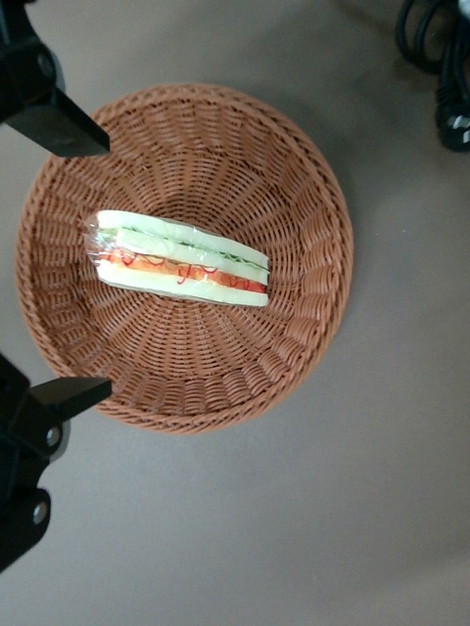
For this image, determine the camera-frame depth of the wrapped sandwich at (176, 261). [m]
0.277

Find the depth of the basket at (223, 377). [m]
0.356

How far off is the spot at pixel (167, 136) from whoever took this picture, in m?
0.349

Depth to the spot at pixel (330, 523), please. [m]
0.362

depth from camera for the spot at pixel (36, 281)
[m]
0.346

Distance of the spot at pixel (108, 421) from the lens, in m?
0.393

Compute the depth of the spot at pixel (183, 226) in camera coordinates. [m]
0.281

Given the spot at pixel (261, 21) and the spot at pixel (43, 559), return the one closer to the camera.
spot at pixel (261, 21)

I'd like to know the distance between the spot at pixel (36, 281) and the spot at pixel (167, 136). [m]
0.180

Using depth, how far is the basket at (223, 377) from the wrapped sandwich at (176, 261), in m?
0.129

